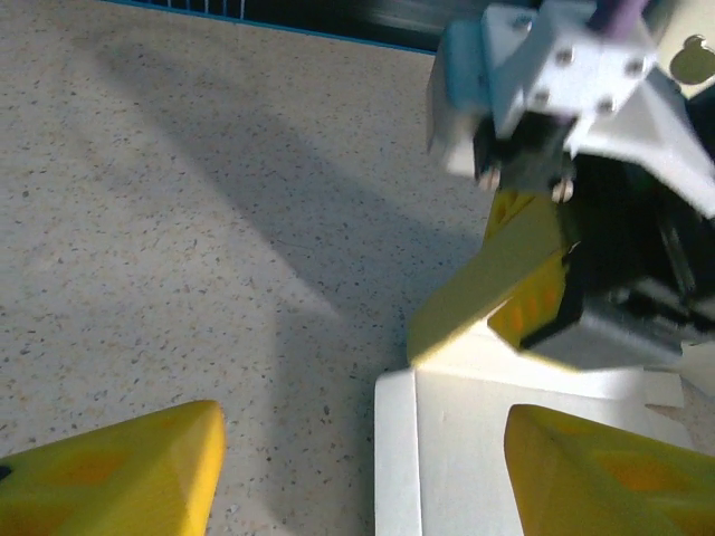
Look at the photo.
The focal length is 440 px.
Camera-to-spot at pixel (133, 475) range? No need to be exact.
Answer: Close to 0.06 m.
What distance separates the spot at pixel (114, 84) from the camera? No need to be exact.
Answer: Roughly 0.35 m.
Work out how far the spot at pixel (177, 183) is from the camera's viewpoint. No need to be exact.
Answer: 0.31 m.
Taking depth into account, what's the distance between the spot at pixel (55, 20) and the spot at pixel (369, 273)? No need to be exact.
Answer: They're about 0.35 m apart.
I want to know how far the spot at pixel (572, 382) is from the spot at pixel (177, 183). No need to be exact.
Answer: Just about 0.31 m.
